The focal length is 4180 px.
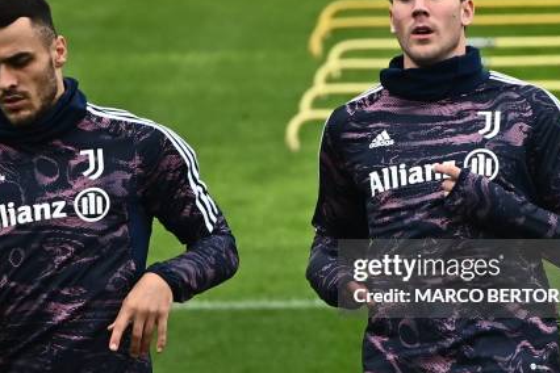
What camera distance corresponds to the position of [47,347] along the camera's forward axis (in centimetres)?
1457

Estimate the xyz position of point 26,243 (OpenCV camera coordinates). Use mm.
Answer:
(-887, 200, 14630)

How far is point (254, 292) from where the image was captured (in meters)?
30.1

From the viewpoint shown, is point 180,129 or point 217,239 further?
point 180,129

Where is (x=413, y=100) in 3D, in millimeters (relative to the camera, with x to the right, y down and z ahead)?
(483, -311, 15104)

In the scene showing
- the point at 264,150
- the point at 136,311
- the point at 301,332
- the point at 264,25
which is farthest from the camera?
the point at 264,25

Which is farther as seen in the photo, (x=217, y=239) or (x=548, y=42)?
(x=548, y=42)

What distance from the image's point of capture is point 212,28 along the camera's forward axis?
165ft

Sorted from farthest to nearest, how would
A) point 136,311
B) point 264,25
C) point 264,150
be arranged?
1. point 264,25
2. point 264,150
3. point 136,311

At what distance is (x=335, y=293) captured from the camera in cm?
1485

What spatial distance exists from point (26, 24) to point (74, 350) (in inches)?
46.1

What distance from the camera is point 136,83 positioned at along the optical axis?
4471 cm

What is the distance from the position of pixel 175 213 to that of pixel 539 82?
2920cm

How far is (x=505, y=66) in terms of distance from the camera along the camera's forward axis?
45.0 meters

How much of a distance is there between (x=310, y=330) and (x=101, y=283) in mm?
13176

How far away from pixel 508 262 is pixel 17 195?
1.75m

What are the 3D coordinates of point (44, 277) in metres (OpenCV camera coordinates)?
(-0.82, 0.32, 14.55)

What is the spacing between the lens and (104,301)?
14521 mm

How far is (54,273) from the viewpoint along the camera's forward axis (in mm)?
14544

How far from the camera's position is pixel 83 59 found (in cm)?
4690

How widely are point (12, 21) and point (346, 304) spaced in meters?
1.54

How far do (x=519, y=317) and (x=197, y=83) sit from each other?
30.4 metres

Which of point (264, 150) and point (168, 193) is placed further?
point (264, 150)
